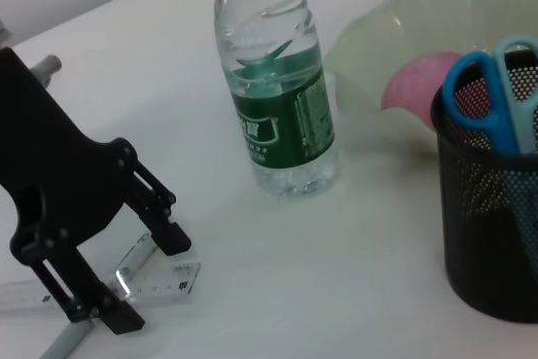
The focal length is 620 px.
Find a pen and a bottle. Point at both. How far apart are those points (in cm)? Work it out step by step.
Pen: at (61, 353), depth ≈ 36.5 cm
Bottle: at (279, 95), depth ≈ 36.9 cm
Gap in the image plane ≈ 19.8 cm
Depth gap = 36.9 - 36.5 = 0.4 cm
Total distance = √(gap in the image plane² + depth gap²) = √(19.8² + 0.4²) = 19.8 cm
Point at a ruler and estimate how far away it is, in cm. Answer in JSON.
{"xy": [165, 283], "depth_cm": 38.9}
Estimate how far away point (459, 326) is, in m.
0.32
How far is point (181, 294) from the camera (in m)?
0.38
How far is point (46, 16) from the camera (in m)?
0.83
